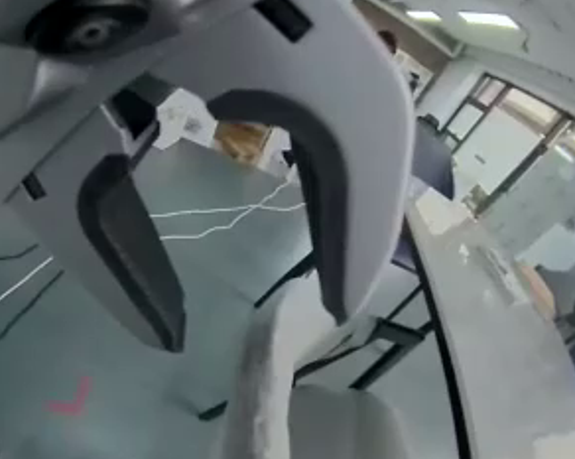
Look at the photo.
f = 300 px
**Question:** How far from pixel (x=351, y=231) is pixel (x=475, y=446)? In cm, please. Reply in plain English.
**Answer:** Between pixel (x=475, y=446) and pixel (x=351, y=231), the distance is 31.5 cm.

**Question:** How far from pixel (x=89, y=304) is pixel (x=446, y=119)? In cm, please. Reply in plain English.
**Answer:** Between pixel (x=446, y=119) and pixel (x=89, y=304), the distance is 678.9 cm.

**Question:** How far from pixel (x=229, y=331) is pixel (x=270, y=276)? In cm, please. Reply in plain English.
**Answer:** Between pixel (x=270, y=276) and pixel (x=229, y=331), the distance is 42.1 cm.

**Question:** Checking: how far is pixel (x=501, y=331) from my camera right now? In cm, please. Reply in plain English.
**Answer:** The camera sees pixel (x=501, y=331) at a depth of 44.8 cm.

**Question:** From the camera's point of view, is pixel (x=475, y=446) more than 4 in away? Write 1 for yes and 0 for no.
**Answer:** 1

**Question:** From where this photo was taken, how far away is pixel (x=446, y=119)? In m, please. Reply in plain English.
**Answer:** The camera is separated from pixel (x=446, y=119) by 5.880 m.

